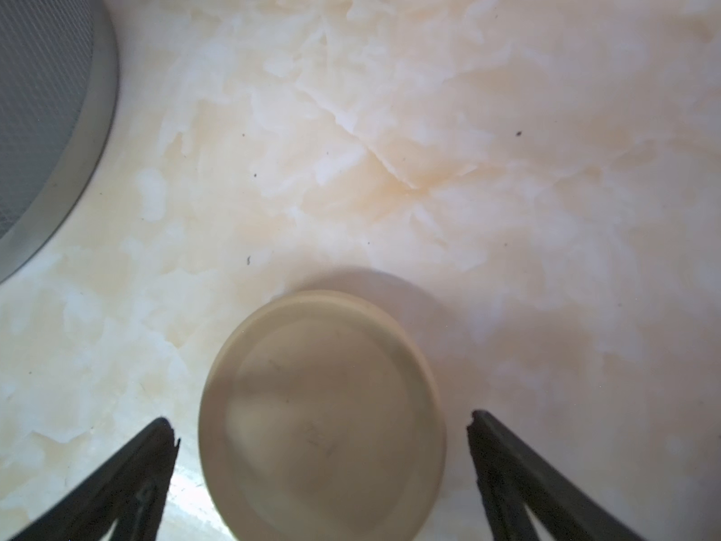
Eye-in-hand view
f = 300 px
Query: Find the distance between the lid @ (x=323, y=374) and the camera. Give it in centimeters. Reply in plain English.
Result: The lid @ (x=323, y=374) sits 10 centimeters from the camera.
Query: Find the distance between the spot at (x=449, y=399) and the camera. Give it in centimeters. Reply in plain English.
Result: The spot at (x=449, y=399) sits 12 centimeters from the camera.
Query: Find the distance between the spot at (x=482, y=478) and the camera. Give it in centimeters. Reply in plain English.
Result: The spot at (x=482, y=478) sits 10 centimeters from the camera.
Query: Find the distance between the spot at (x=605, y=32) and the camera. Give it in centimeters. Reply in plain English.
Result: The spot at (x=605, y=32) sits 14 centimeters from the camera.
